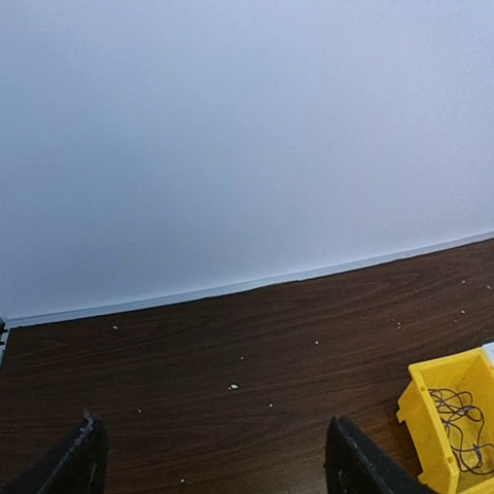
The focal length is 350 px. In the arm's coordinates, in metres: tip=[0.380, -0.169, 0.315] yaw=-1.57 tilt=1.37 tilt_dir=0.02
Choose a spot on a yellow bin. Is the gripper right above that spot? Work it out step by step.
Yellow bin: at (467, 371)
Where the gripper would land: below the image
Error right in the image ≈ 0.311 m
Error up in the image ≈ 0.158 m
Image right, in the arm's axes = (cos(yaw), sin(yaw)) = (cos(-1.57), sin(-1.57)) = (0.001, -1.000)
Image up, in the arm's axes = (-sin(yaw), cos(yaw)) = (1.000, 0.001)
Move = error right * image right + error up * image up = 0.311 * (0.001, -1.000) + 0.158 * (1.000, 0.001) = (0.158, -0.311) m
Goal = tip + move = (0.380, -0.169) + (0.158, -0.311) = (0.538, -0.480) m
Distance to move = sqrt(0.158^2 + (-0.311)^2) = 0.349 m
Lined up (within 0.02 m)? 0.349 >= 0.02, so no
